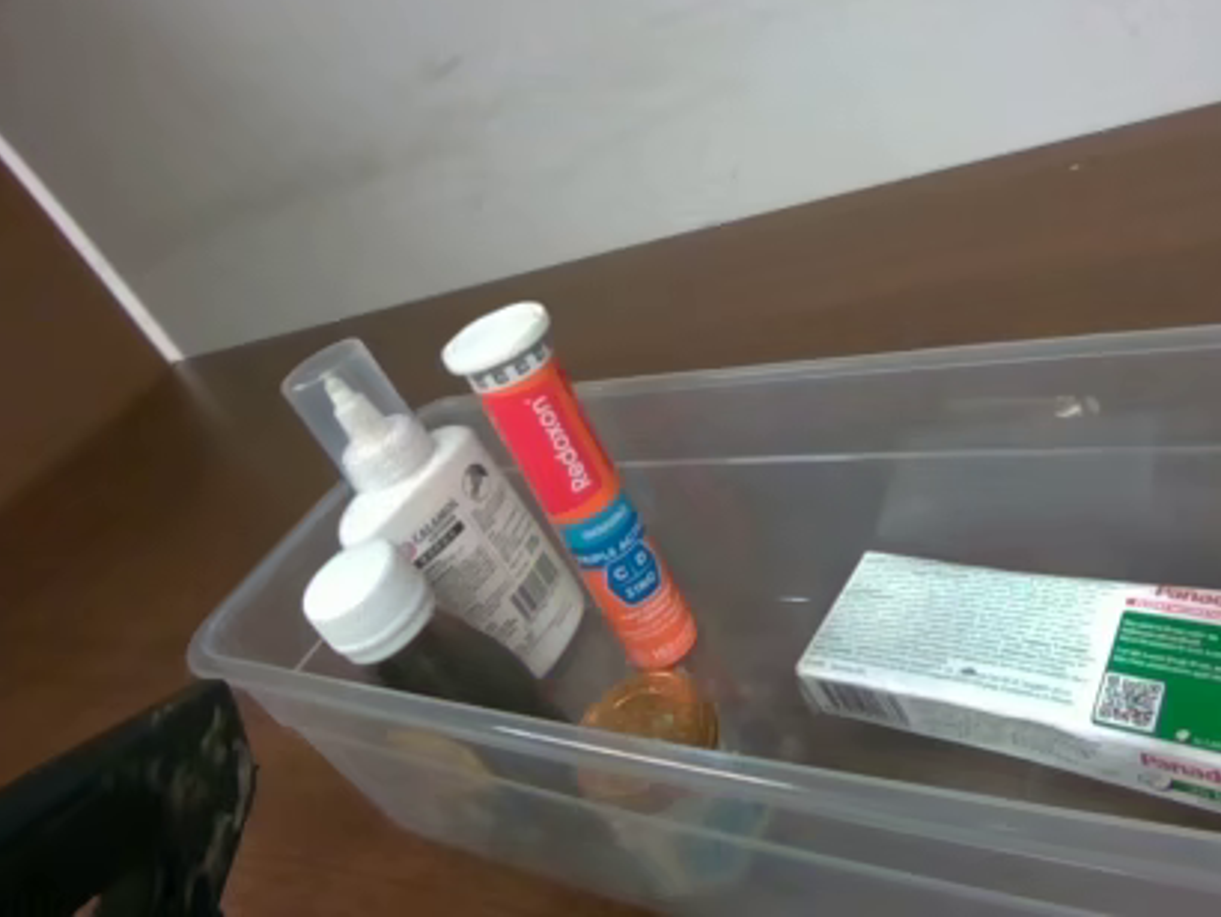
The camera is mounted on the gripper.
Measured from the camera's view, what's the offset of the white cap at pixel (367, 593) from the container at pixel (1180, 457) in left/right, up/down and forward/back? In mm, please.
212 mm to the left, 38 mm down, 11 mm forward
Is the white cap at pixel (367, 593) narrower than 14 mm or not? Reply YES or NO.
NO
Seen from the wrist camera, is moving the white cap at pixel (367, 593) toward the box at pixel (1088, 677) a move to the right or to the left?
Right
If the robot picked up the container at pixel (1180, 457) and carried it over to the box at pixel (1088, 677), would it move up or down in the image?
Down
